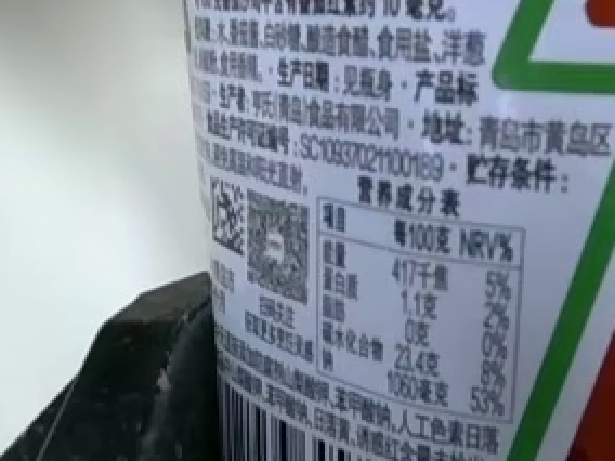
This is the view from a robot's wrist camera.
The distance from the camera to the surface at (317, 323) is 2.6 inches.
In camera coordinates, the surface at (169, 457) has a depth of 2.8 inches.
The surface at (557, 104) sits 2.2 inches from the camera.
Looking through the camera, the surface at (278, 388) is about 2.8 inches away.
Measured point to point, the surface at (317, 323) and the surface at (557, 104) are 1.0 inches apart.
